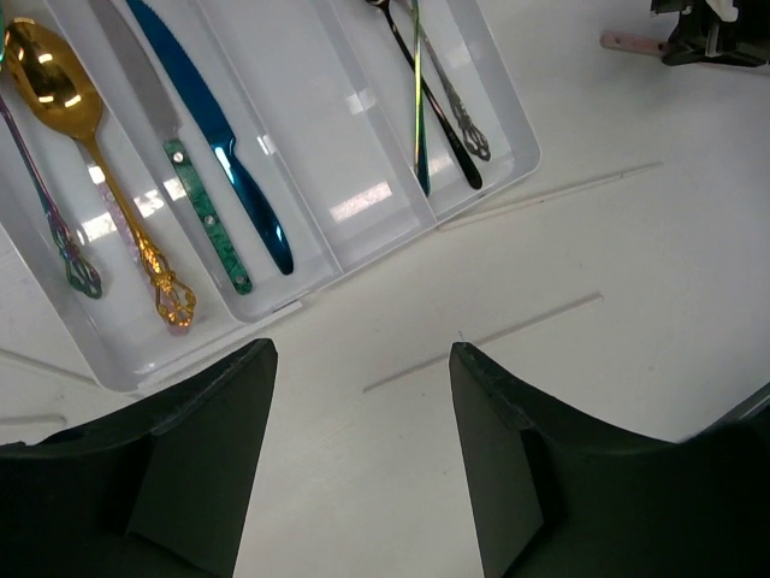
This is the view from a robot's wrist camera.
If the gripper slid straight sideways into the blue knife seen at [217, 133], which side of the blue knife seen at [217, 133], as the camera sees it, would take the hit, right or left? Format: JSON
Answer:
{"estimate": "right"}
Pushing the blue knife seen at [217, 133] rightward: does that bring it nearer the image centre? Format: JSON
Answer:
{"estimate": "yes"}
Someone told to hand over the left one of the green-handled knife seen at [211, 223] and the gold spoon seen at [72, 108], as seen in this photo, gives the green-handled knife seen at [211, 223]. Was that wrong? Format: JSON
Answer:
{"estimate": "yes"}
